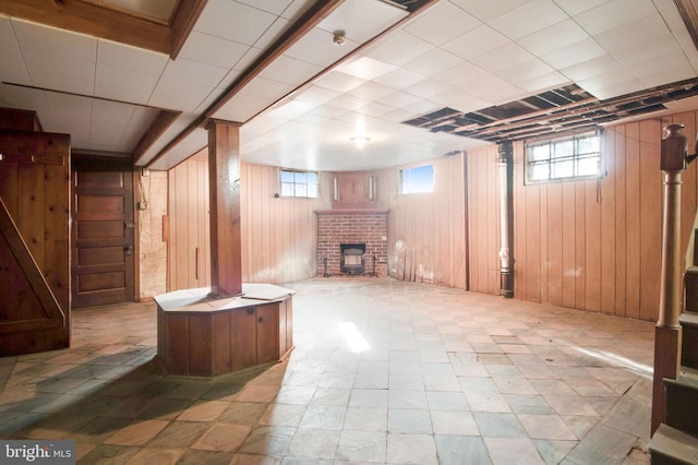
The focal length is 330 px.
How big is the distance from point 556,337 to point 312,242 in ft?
17.5

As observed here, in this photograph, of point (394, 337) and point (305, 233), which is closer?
point (394, 337)

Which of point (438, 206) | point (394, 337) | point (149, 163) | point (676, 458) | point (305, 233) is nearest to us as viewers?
point (676, 458)

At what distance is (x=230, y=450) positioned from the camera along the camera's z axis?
179 centimetres

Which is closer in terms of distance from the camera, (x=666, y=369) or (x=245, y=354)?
(x=666, y=369)

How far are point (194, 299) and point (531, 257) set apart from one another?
470cm

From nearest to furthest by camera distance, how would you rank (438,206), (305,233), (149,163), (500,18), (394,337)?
(500,18)
(394,337)
(149,163)
(438,206)
(305,233)

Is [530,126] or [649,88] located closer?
[649,88]

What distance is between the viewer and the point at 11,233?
3150 mm

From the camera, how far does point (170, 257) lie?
5891mm

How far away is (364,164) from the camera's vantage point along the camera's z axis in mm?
7062

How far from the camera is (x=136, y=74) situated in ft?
7.73

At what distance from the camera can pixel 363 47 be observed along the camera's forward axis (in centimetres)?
202

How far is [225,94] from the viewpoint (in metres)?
2.72

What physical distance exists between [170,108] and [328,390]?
2765mm

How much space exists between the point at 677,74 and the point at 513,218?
270 centimetres

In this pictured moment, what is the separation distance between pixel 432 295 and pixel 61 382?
191 inches

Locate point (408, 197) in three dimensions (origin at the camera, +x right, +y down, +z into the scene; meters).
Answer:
(1.28, -0.76, 7.16)

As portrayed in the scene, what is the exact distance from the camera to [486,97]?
349cm

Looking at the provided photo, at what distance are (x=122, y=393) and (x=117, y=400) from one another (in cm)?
10

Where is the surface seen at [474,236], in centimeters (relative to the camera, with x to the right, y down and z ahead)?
(222, 7, 588)

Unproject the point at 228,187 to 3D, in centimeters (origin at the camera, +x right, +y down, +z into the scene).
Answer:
(-113, -42, 311)

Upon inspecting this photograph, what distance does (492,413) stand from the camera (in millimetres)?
2125
